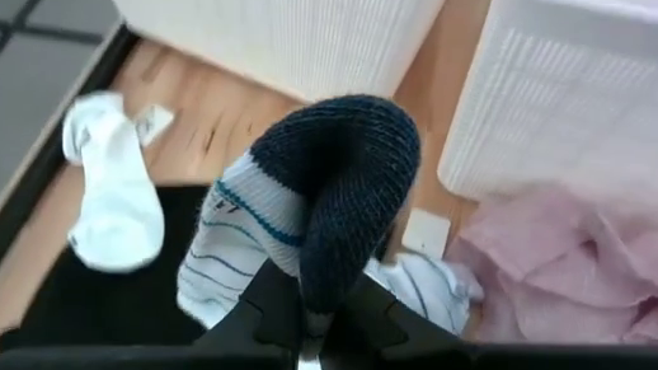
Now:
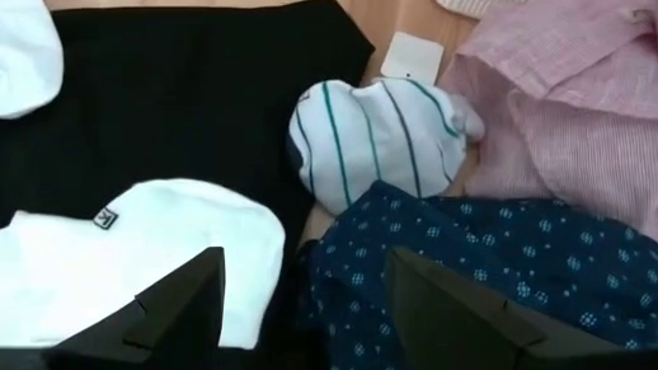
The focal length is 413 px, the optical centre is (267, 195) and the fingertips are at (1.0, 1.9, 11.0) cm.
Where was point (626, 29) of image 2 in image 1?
[575, 236]
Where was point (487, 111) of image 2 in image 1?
[485, 277]
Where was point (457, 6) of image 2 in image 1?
[459, 192]
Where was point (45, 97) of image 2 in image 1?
[150, 256]
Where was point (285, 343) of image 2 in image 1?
out of view
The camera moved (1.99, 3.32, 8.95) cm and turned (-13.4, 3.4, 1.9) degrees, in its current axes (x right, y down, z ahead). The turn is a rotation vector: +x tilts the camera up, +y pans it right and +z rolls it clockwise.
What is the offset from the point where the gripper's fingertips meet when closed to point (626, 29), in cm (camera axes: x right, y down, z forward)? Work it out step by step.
Same point in image 1: (575, 236)
Lens distortion: small
With the camera's turn undone = (575, 236) rotated by (13.4, -3.4, -1.9) degrees = (540, 130)
Disparity in y = 130 - 29 = 101 px
Pixels from centre = 130 - 195 = -65 px
Depth = (focal length · move down - pixels from centre · move ahead) / disparity = (413 · 3.32 - (-65) · 8.95) / 101 = (1371.16 - (-581.75)) / 101 = 1952.91 / 101 = 19.3 cm
Right of the camera ≈ 17.0 cm
Down from the camera ≈ -7.8 cm
From the fingertips = (right, down, depth) - fingertips = (17.0, -7.8, 19.3) - (1.0, 1.9, 11.0) = (16.0, -9.7, 8.3) cm
Between the fingers? no
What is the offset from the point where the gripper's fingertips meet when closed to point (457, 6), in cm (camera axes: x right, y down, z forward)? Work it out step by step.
Same point in image 1: (459, 192)
Lens distortion: small
With the camera's turn undone = (459, 192) rotated by (13.4, -3.4, -1.9) degrees = (433, 89)
Disparity in y = 89 - 6 = 83 px
Pixels from centre = 89 - 195 = -106 px
Depth = (focal length · move down - pixels from centre · move ahead) / disparity = (413 · 3.32 - (-106) · 8.95) / 83 = (1371.16 - (-948.7)) / 83 = 2319.86 / 83 = 28.0 cm
Right of the camera ≈ 13.1 cm
Down from the camera ≈ -12.9 cm
From the fingertips = (right, down, depth) - fingertips = (13.1, -12.9, 28.0) - (1.0, 1.9, 11.0) = (12.1, -14.8, 17.0) cm
Between the fingers? no
